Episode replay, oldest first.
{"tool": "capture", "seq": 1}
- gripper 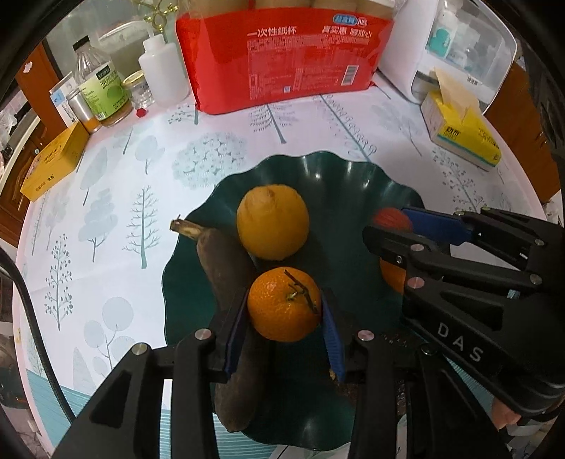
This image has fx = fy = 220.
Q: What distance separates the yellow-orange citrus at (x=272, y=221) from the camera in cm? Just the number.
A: 13.3
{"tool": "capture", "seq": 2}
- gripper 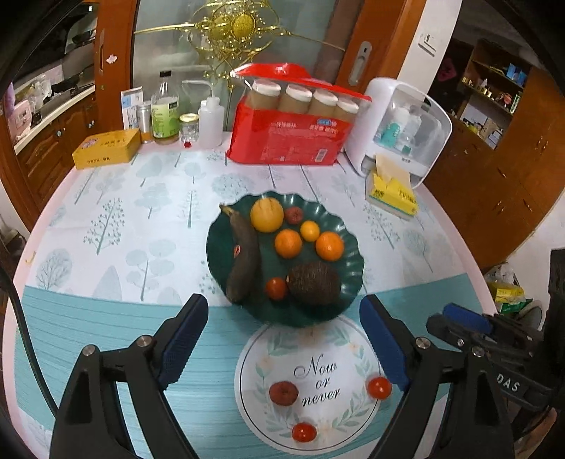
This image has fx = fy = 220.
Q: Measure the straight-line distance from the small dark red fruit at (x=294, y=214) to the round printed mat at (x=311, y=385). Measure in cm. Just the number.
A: 26.2
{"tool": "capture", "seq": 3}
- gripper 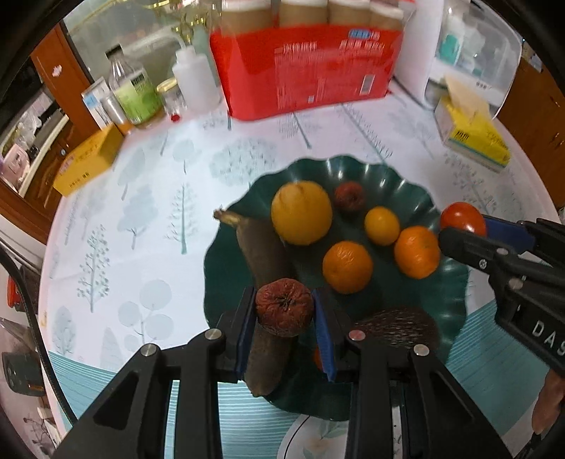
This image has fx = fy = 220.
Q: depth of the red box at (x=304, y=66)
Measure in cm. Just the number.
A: 21.2
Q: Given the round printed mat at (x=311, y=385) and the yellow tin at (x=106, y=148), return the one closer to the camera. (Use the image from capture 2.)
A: round printed mat
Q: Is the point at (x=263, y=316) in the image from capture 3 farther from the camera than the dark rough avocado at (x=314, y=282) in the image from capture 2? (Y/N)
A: N.
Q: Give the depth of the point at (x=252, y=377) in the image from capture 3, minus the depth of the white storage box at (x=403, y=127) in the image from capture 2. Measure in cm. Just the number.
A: -37.4
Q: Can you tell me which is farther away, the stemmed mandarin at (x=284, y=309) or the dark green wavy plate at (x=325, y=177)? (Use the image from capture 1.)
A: dark green wavy plate
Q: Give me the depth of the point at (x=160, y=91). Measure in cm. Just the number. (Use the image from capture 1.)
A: 24.4
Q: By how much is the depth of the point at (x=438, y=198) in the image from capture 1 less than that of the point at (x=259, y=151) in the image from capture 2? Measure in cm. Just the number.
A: 24.3
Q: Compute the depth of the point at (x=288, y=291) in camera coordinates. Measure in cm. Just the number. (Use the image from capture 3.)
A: 10.8
